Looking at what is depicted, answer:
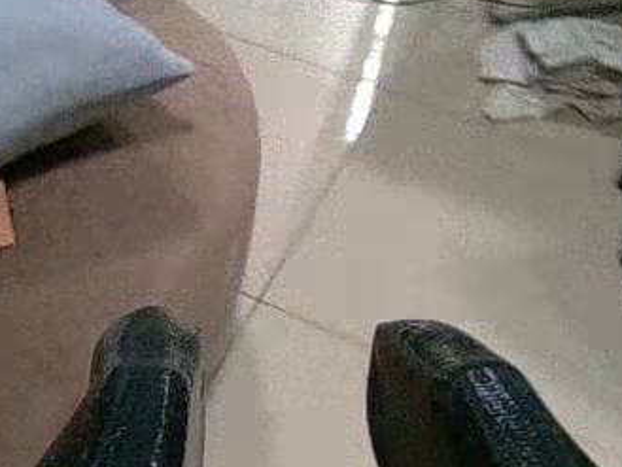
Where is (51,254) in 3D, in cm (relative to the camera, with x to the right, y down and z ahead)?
(-17.8, 1.4, 51.5)

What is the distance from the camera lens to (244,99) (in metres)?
0.720

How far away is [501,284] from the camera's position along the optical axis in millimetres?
1068

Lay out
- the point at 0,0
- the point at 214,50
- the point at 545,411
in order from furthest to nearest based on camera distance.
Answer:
the point at 214,50, the point at 0,0, the point at 545,411

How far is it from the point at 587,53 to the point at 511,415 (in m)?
1.358

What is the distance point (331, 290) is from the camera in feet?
3.357

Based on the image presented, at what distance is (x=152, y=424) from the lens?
6.5cm

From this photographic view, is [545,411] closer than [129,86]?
Yes

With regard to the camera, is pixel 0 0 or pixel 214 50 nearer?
pixel 0 0

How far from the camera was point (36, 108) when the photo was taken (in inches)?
18.50

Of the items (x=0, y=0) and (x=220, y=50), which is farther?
(x=220, y=50)

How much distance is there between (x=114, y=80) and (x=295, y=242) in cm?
59.8

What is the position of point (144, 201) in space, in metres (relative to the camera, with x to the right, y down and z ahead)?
(-0.125, -0.024, 0.570)

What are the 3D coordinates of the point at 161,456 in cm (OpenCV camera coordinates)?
(-1.3, 1.9, 6.3)

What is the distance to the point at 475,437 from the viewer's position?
0.070 meters

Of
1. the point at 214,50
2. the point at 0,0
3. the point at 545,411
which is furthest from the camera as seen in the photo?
the point at 214,50

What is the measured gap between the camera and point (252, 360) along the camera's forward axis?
3.059 feet

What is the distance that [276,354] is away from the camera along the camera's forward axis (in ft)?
3.094

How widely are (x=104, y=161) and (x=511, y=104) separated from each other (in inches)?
36.28

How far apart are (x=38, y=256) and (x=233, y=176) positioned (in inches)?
7.07

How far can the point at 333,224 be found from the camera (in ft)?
3.635

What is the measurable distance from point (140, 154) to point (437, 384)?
54.6cm

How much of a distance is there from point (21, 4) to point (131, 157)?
0.144 m
